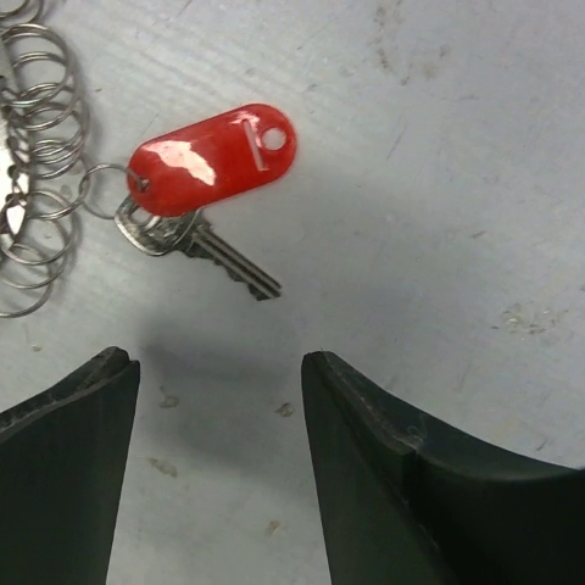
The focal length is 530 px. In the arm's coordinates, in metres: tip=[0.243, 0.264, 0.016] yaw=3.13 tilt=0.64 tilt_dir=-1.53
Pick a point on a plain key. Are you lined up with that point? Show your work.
Plain key: pixel (227, 263)
Where the gripper would land if lowered straight down: (219, 341)
Gap right in the image ≈ 0.003 m
Gap up in the image ≈ 0.024 m
Image right, in the arm's axes = (cos(yaw), sin(yaw)) = (cos(3.13), sin(3.13)) = (-1.000, 0.012)
Image up, in the arm's axes = (-sin(yaw), cos(yaw)) = (-0.012, -1.000)
Move = gap right * image right + gap up * image up = 0.003 * (-1.000, 0.012) + 0.024 * (-0.012, -1.000) = (-0.003, -0.024) m
Target = tip + move = (0.243, 0.264) + (-0.003, -0.024) = (0.240, 0.240) m
Length of the move = sqrt((-0.003)^2 + (-0.024)^2) = 0.024 m
Lined up (within 0.02 m)? 0.024 >= 0.02, so no
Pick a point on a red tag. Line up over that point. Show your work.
Red tag: pixel (210, 159)
Where the gripper would land if lowered straight down: (219, 341)
Gap right in the image ≈ -0.003 m
Gap up in the image ≈ 0.054 m
Image right, in the arm's axes = (cos(yaw), sin(yaw)) = (cos(3.13), sin(3.13)) = (-1.000, 0.012)
Image up, in the arm's axes = (-sin(yaw), cos(yaw)) = (-0.012, -1.000)
Move = gap right * image right + gap up * image up = -0.003 * (-1.000, 0.012) + 0.054 * (-0.012, -1.000) = (0.002, -0.054) m
Target = tip + move = (0.243, 0.264) + (0.002, -0.054) = (0.245, 0.210) m
Length of the move = sqrt(0.002^2 + (-0.054)^2) = 0.054 m
Lined up before the move (within 0.02 m)? 0.054 >= 0.02, so no
